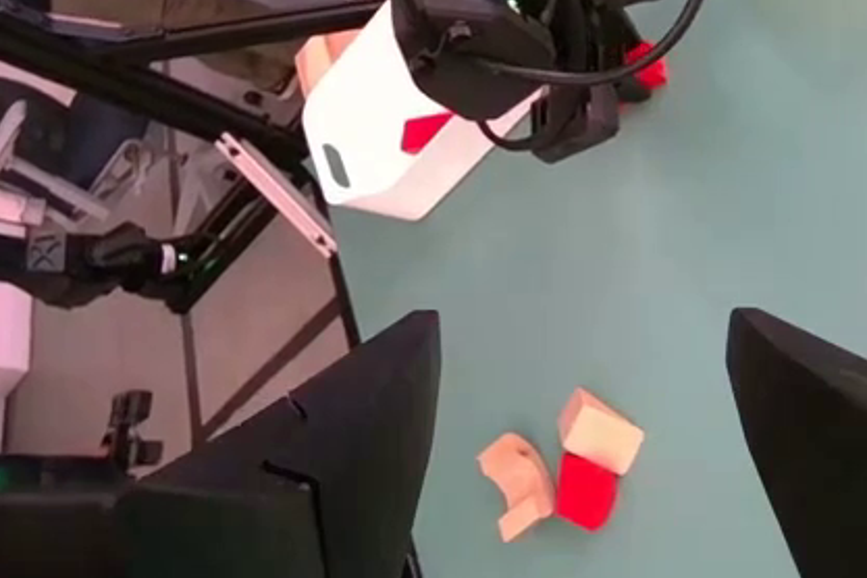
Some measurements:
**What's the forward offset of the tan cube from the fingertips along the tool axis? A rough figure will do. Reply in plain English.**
About 24 cm along the axis.

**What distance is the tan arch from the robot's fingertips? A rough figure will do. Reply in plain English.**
Looks like 36 cm.

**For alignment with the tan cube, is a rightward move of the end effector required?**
yep

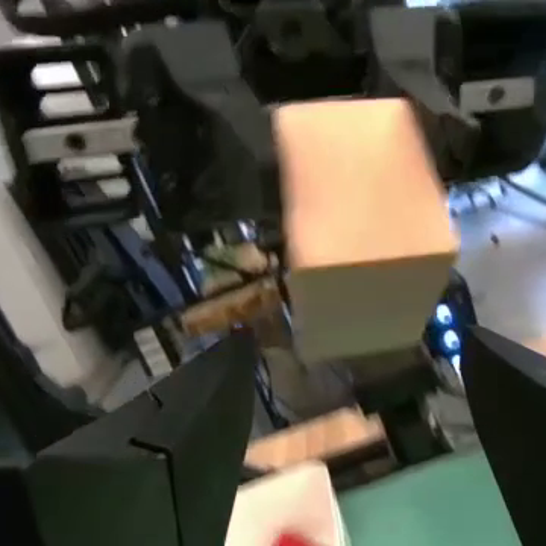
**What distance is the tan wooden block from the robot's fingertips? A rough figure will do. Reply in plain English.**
Looks like 3 cm.

